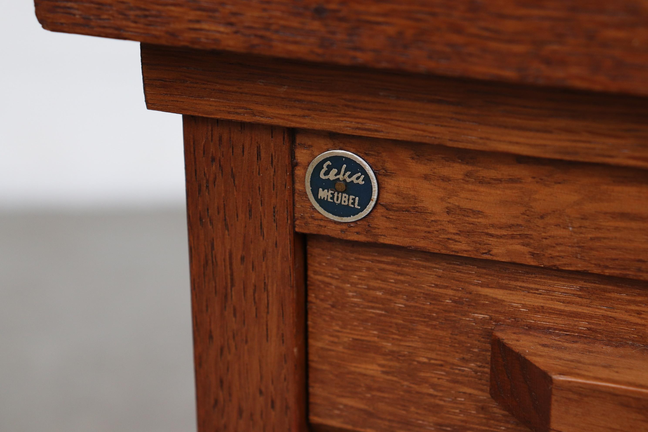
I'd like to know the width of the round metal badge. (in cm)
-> 2.2 centimetres
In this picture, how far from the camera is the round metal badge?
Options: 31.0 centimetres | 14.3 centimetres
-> 31.0 centimetres
